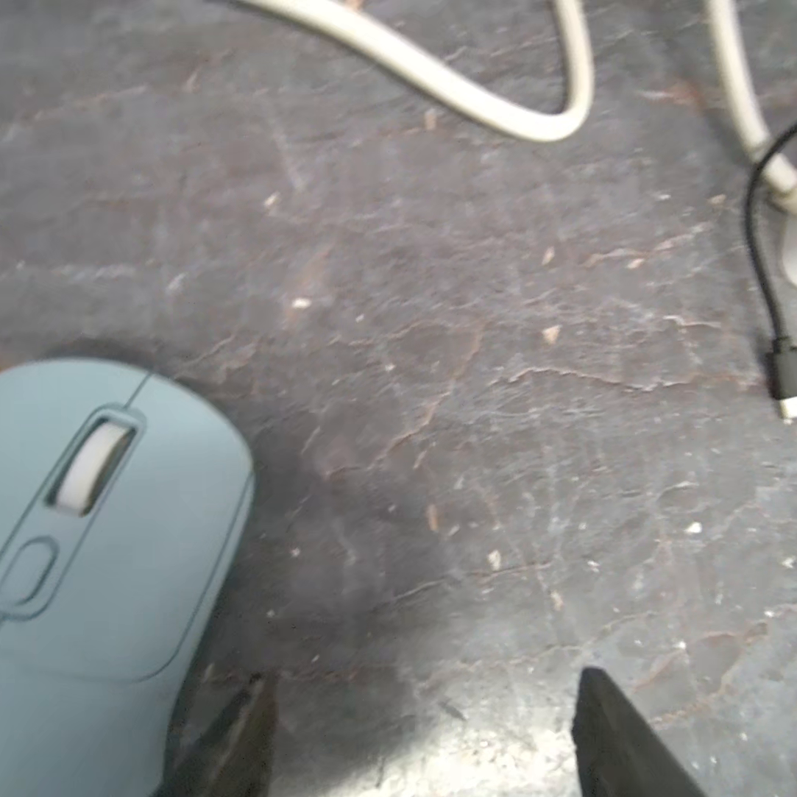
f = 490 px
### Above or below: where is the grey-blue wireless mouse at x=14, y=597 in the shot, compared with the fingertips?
Above

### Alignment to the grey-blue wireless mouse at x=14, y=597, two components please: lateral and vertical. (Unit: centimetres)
Left by 6.9cm, then up by 2.7cm

